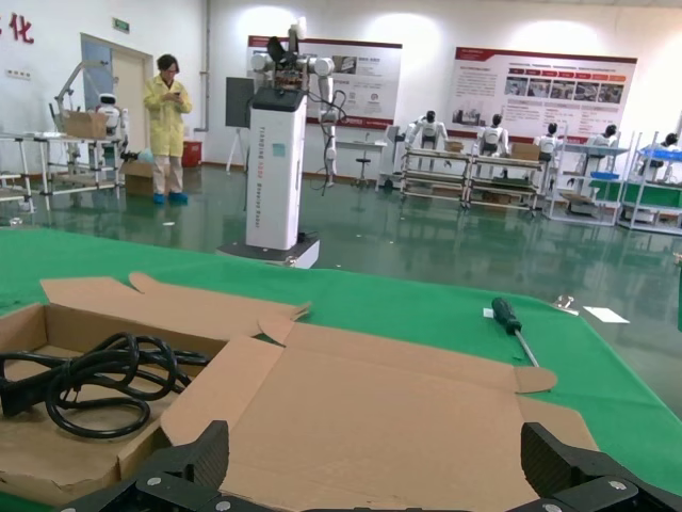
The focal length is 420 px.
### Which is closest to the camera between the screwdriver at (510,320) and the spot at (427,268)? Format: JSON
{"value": "screwdriver at (510,320)"}

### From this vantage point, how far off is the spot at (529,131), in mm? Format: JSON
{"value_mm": 6140}

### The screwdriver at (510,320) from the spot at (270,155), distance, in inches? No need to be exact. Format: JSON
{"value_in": 82}

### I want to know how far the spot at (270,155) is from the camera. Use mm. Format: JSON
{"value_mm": 2484}

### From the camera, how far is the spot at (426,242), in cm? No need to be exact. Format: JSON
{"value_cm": 415}

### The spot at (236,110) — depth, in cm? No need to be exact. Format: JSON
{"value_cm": 582}

